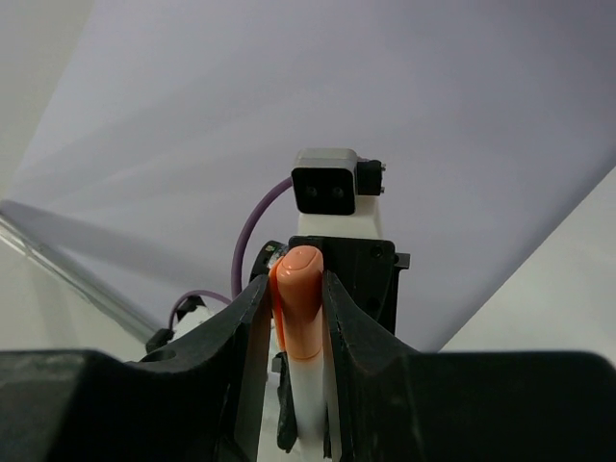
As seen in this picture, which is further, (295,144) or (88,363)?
(295,144)

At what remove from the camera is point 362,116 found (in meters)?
0.657

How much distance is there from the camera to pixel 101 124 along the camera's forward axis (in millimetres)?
703

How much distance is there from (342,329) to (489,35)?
2.207 ft

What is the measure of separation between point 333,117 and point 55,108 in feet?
1.712

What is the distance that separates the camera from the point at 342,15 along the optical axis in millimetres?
623

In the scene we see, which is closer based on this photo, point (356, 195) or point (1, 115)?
point (356, 195)

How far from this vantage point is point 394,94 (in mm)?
642

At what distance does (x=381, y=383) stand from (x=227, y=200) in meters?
0.691

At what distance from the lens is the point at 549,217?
2.155ft

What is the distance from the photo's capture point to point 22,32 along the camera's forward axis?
67.5cm

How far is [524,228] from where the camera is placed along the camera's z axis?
2.193 feet

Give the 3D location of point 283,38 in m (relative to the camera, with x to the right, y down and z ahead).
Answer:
(-0.044, -0.324, 0.625)

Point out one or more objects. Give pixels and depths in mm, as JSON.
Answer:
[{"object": "orange cap", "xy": [300, 298], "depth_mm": 133}]

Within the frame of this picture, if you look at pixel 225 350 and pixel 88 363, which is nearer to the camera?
pixel 88 363

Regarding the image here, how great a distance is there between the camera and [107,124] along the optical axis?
0.701 meters

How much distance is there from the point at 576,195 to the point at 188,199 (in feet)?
2.258

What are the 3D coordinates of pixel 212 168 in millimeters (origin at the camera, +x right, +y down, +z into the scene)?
(-179, -119, 698)
